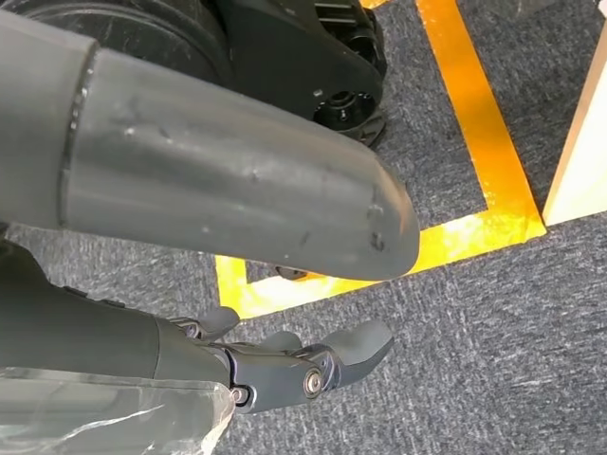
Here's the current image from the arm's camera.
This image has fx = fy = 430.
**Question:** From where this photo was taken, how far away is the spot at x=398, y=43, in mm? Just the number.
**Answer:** 865

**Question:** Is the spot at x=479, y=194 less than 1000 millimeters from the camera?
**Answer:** yes

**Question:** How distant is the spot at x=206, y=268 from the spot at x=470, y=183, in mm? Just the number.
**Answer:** 532

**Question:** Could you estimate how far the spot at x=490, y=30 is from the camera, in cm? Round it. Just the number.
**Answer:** 79

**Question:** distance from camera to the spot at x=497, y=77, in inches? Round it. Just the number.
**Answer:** 30

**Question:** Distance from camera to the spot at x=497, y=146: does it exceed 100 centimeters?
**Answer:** no

